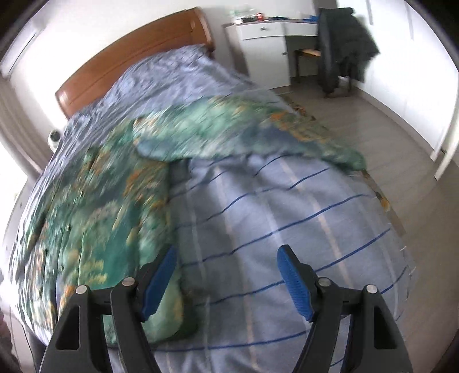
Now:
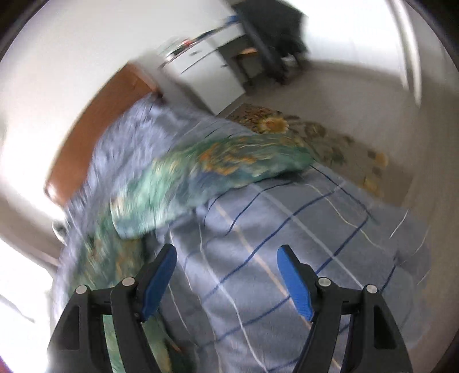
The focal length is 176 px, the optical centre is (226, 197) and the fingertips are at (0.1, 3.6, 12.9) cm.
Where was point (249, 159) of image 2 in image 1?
[322, 139]
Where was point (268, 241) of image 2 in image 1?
[334, 208]
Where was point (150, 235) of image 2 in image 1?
[180, 165]
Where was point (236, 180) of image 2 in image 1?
[309, 150]
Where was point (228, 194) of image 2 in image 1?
[295, 157]
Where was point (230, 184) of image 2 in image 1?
[303, 150]
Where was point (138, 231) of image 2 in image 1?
[170, 153]
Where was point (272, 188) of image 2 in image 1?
[336, 170]
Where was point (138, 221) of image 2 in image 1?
[176, 144]
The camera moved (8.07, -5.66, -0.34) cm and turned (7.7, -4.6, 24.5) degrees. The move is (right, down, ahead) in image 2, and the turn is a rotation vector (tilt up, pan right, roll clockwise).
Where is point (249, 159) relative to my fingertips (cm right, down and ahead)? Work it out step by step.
In image 1: (322, 139)
Lens distortion: too large to triangulate
Estimated depth ≈ 21.1 cm
Right of the camera = (x - centre x) * depth / focal length = (249 - 226) * 21.1 / 176 = 2.8 cm
Down from the camera = (y - centre y) * depth / focal length = (159 - 197) * 21.1 / 176 = -4.6 cm
From the fingertips = (right, down, depth) - fingertips = (2.8, -4.6, 21.1) - (0.1, 3.6, 12.9) = (2.7, -8.2, 8.2) cm
Would the fingertips close on that exact spot? no
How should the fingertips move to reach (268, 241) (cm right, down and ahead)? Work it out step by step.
In image 1: (334, 208)
Lens distortion: too large to triangulate
Estimated depth ≈ 14.5 cm
Right of the camera ≈ 3.6 cm
Down from the camera ≈ 3.8 cm
From the fingertips = (right, down, depth) - fingertips = (3.6, 3.8, 14.5) - (0.1, 3.6, 12.9) = (3.5, 0.2, 1.6) cm
Would the fingertips close on that exact spot? maybe
